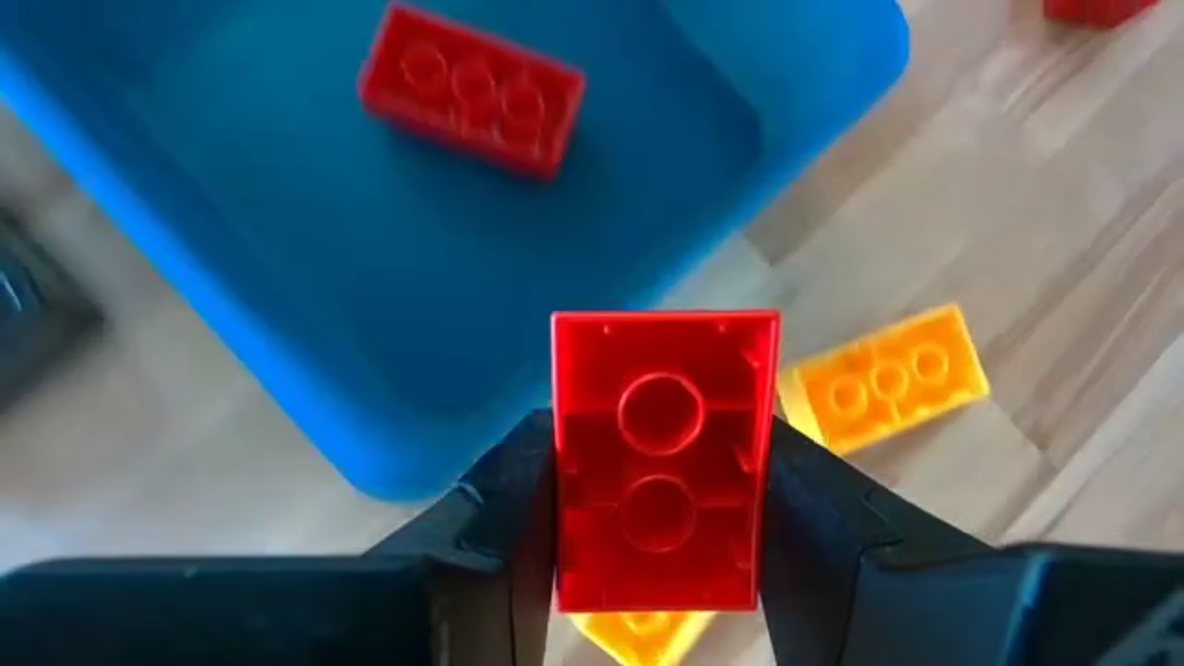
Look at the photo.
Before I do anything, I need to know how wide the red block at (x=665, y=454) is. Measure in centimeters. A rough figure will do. A gripper closing on the red block at (x=665, y=454) needs an opening of about 3 cm.
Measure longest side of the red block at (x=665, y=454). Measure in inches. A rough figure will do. The longest side of the red block at (x=665, y=454) is approximately 2 in.
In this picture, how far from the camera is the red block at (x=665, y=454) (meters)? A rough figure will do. In camera coordinates, the red block at (x=665, y=454) has a depth of 0.09 m.
